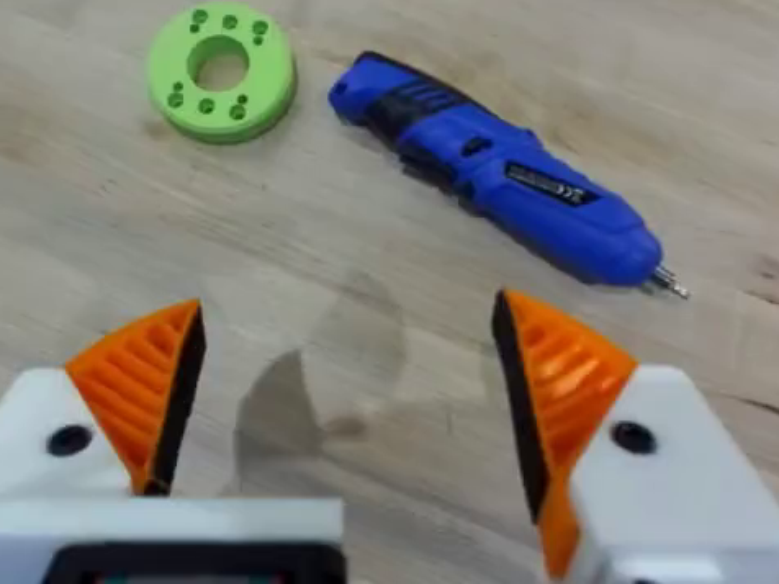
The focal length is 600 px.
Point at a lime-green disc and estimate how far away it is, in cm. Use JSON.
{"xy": [223, 116], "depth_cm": 35.6}
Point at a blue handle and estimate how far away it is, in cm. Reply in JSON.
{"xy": [478, 156], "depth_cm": 32.7}
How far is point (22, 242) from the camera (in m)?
0.364
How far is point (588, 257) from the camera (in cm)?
32.0
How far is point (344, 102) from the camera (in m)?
0.350
